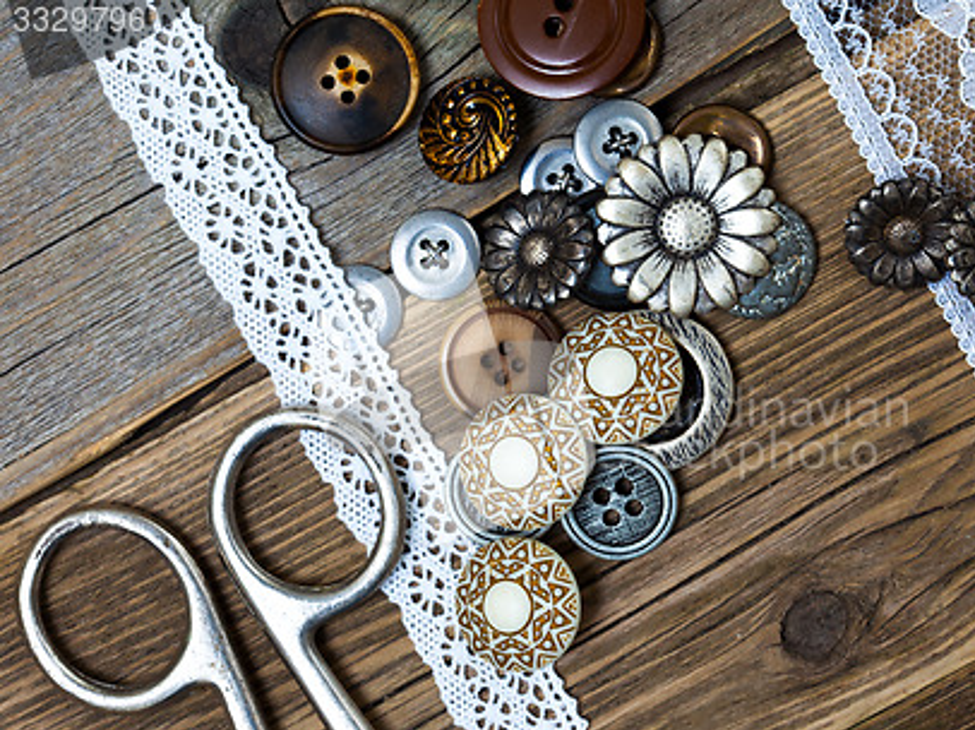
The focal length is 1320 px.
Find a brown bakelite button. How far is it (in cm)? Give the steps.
Position in the image: (344, 80)
Endpoints: (279, 114), (411, 46)
Size in the image = sqrt((411 - 279)**2 + (114 - 46)**2) = 148 px
Real size ~ 2.6 cm
Depth = focal length * real size / size in the image = 1320 * 2.6 / 148 = 23.2 cm
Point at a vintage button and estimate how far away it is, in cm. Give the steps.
Position in the image: (695, 395)
Endpoints: (685, 464), (700, 325)
Size in the image = sqrt((700 - 685)**2 + (464 - 325)**2) = 140 px
Real size ~ 2.5 cm
Depth = focal length * real size / size in the image = 1320 * 2.5 / 140 = 23.6 cm
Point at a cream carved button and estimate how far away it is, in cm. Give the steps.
Position in the image: (517, 603)
Endpoints: (503, 539), (531, 671)
Size in the image = sqrt((531 - 503)**2 + (671 - 539)**2) = 135 px
Real size ~ 2.3 cm
Depth = focal length * real size / size in the image = 1320 * 2.3 / 135 = 22.5 cm
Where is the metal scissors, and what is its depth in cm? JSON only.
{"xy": [260, 596], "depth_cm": 22.9}
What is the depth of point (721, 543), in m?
0.237
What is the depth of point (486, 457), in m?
0.228
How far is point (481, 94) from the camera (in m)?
0.232
